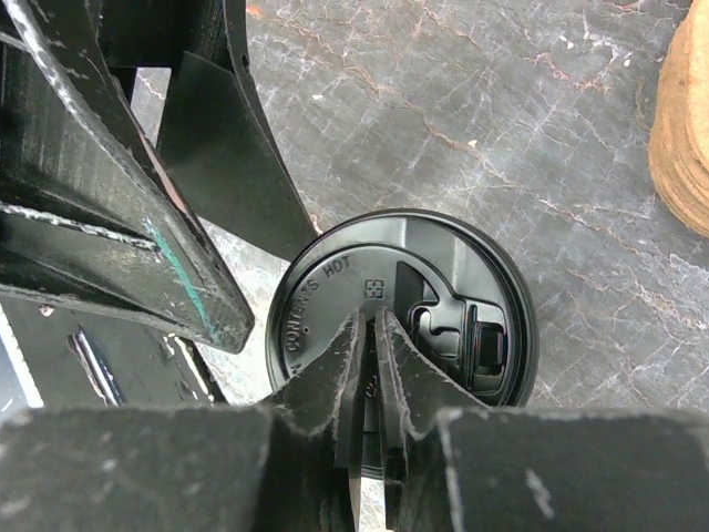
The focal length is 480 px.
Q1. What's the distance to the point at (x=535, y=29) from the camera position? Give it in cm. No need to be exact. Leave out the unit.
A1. 27

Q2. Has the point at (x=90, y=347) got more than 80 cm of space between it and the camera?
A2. No.

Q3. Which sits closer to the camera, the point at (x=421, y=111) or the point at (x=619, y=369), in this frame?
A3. point at (x=619, y=369)

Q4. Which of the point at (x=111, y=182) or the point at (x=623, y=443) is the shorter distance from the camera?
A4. point at (x=623, y=443)

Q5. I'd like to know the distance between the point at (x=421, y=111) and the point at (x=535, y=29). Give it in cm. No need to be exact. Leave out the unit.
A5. 8

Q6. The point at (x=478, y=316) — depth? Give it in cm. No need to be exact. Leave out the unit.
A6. 14

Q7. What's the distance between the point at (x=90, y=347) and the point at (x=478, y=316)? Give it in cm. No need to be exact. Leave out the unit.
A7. 30

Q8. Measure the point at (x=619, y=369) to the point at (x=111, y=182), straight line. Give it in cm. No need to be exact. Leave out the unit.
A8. 23

